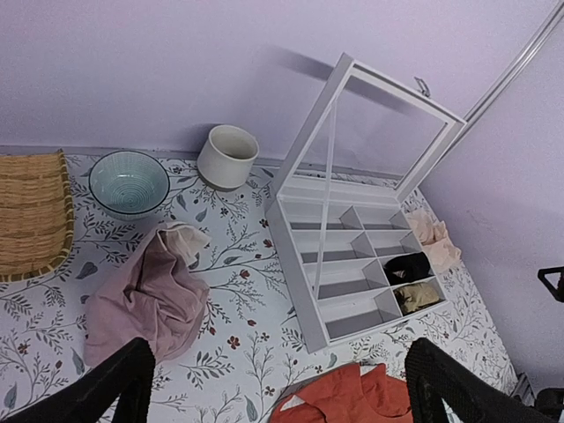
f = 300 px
Prompt: So is the point at (x=285, y=36) further from the camera than 1000 mm, would you say?
A: Yes
B: No
Response: B

Prompt: Report the point-to-point distance between the point at (x=517, y=297) and the point at (x=364, y=132).
A: 75 mm
B: 312 mm
C: 639 mm
D: 153 mm
Response: C

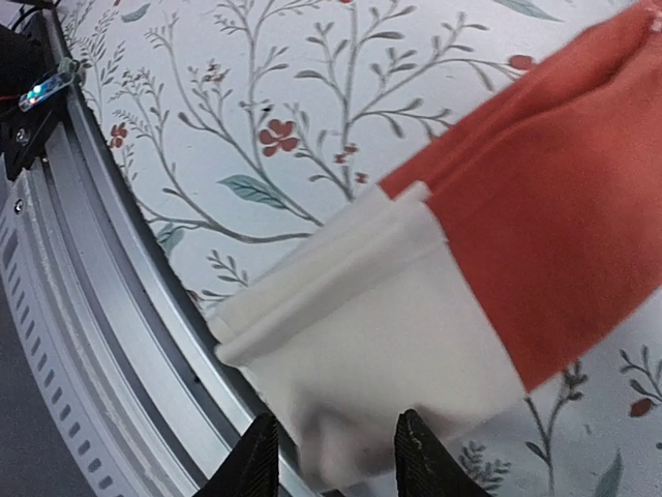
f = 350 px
Prompt: So is the point at (x=601, y=334) further from the camera than 200 mm, would you say?
A: No
B: Yes
Response: A

Prompt: Report the point-to-point distance between the point at (x=34, y=287) and the point at (x=263, y=370).
A: 531 mm
B: 159 mm
C: 970 mm
D: 291 mm
Response: B

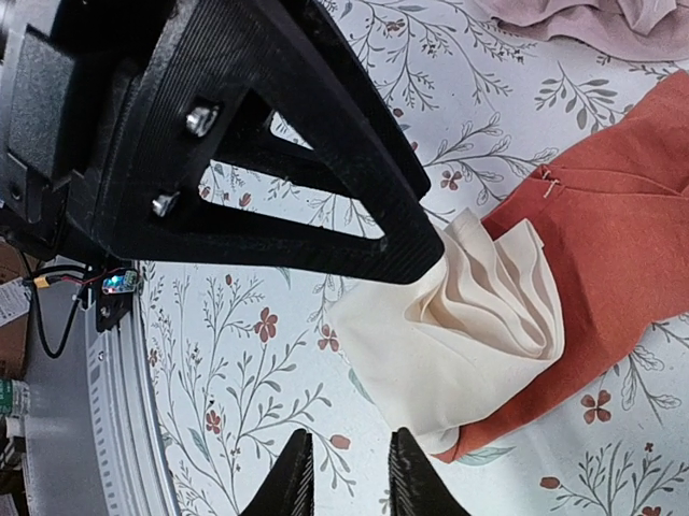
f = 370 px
Prompt: So is the point at (x=564, y=102) further from the camera than 300 mm, would you say?
A: Yes
B: No
Response: B

Prompt: Report the point-to-point distance between the point at (x=564, y=102) and the point at (x=69, y=440).
A: 1110 mm
B: 568 mm
Response: B

